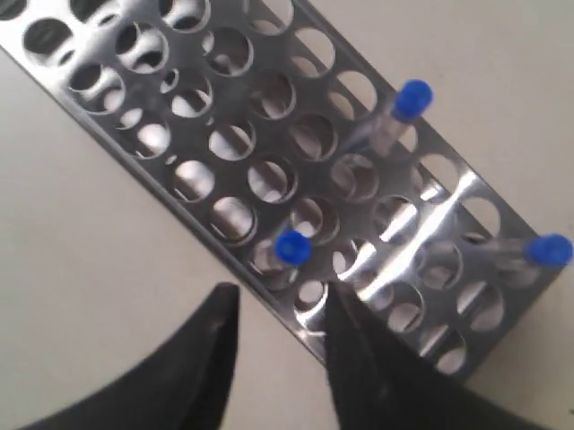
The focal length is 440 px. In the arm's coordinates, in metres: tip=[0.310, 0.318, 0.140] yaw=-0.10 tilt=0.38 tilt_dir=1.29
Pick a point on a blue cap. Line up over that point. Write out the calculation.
Blue cap: pixel (293, 247)
Where the gripper would land: (270, 273)
Gap right in the picture ≈ 0.007 m
Gap up in the picture ≈ 0.015 m
Picture right, in the arm's axes = (cos(yaw), sin(yaw)) = (cos(-0.10), sin(-0.10)) = (0.995, -0.100)
Picture up, in the arm's axes = (-sin(yaw), cos(yaw)) = (0.100, 0.995)
Move = gap right × picture right + gap up × picture up = 0.007 × (0.995, -0.100) + 0.015 × (0.100, 0.995) = (0.008, 0.014) m
Target = tip + move = (0.310, 0.318) + (0.008, 0.014) = (0.318, 0.332) m
Length of the move = √(0.008² + 0.014²) = 0.016 m
Lined up before the move (within 0.02 m)? 0.016 < 0.02, so yes
